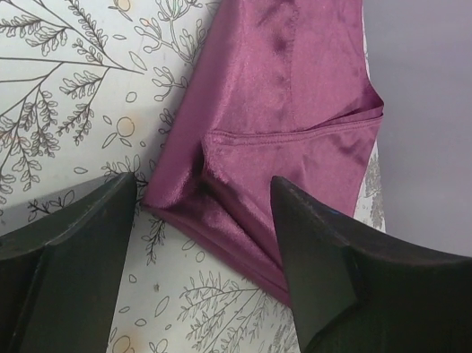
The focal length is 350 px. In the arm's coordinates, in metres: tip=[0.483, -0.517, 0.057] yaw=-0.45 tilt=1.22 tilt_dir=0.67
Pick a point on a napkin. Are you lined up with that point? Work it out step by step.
Napkin: at (275, 84)
Spot straight below the gripper: (198, 183)
Gap right in the image ≈ 0.095 m
Gap up in the image ≈ 0.067 m
Image right, in the arm's axes = (cos(yaw), sin(yaw)) = (cos(-0.45), sin(-0.45)) = (0.900, -0.435)
Image up, in the arm's axes = (-sin(yaw), cos(yaw)) = (0.435, 0.900)
Move = gap right × image right + gap up × image up = 0.095 × (0.900, -0.435) + 0.067 × (0.435, 0.900) = (0.115, 0.019) m
Goal = tip + move = (0.483, -0.517) + (0.115, 0.019) = (0.598, -0.498) m
Distance to move = √(0.115² + 0.019²) = 0.117 m
Lined up (within 0.02 m)? 0.117 ≥ 0.02, so no
